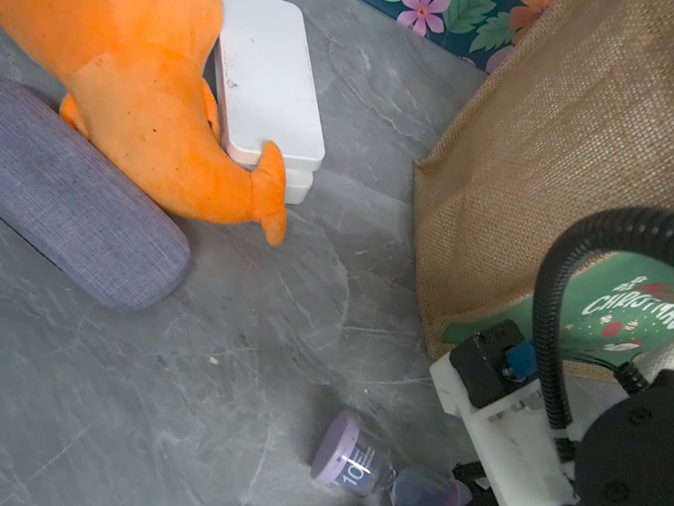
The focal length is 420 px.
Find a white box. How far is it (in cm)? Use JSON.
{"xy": [262, 53], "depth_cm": 30.0}
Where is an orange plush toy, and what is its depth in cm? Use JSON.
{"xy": [105, 1], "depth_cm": 22.8}
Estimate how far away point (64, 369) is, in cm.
23.5
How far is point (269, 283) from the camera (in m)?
0.303
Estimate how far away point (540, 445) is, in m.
0.179
